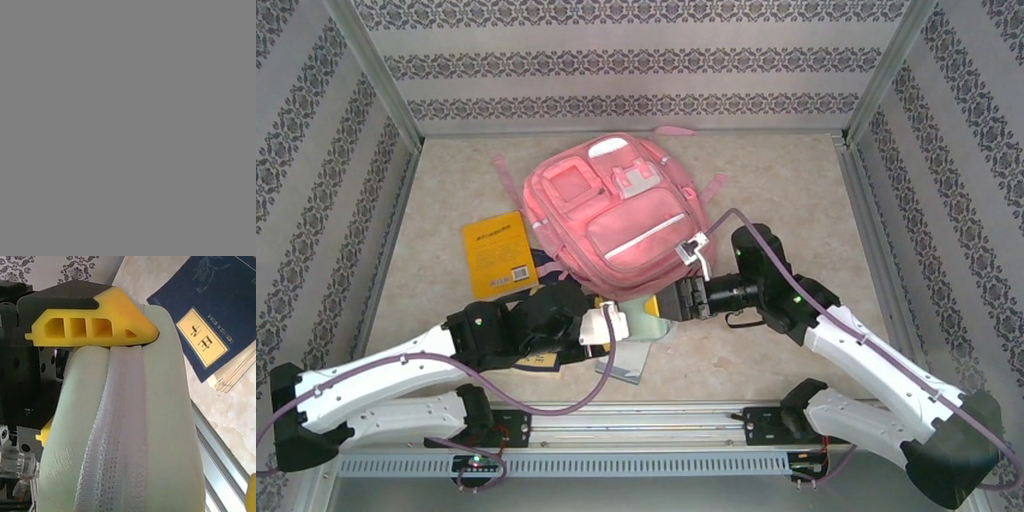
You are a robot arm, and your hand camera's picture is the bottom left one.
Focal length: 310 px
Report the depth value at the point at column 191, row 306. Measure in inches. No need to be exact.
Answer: 16
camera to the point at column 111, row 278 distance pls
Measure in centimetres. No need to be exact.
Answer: 73
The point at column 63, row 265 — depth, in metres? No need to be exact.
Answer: 0.67
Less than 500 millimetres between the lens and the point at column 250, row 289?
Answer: Yes.
